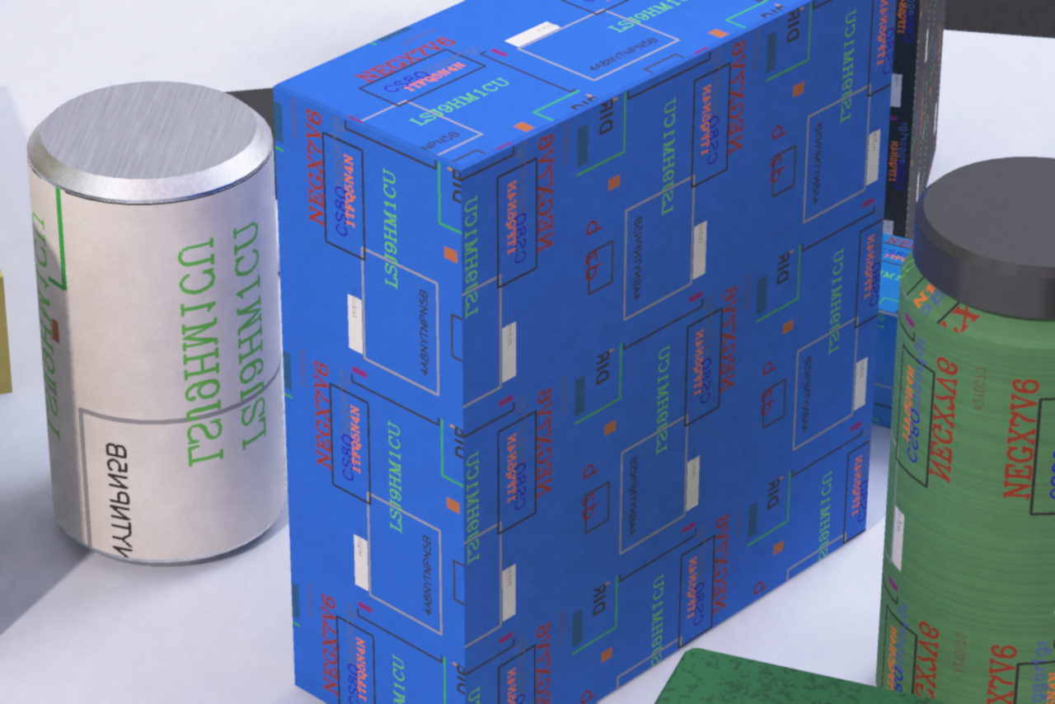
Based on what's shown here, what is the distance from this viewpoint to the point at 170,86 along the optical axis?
102.0 centimetres

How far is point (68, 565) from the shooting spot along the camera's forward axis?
3.396 feet

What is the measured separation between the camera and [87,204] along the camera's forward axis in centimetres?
97.5

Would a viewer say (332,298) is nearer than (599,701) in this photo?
Yes

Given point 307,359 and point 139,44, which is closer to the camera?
point 307,359

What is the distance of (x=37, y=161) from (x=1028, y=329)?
0.895 ft

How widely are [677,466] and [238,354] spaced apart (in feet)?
0.417

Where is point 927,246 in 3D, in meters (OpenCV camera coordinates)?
(0.097, -0.025, 0.898)

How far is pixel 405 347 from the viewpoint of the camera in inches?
35.32

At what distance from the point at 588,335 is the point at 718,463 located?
80 mm

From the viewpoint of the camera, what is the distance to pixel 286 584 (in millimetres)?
1028

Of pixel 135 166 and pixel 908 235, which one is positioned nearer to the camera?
pixel 135 166

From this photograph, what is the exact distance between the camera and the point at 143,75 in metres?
1.300

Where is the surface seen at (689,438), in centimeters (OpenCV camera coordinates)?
(4.2, 2.2, 96.7)

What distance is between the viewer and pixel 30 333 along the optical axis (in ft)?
3.759

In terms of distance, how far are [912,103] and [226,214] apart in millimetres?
256

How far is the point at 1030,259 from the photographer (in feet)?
2.900

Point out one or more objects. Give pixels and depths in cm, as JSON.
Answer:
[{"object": "can", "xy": [159, 321], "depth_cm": 99.0}]
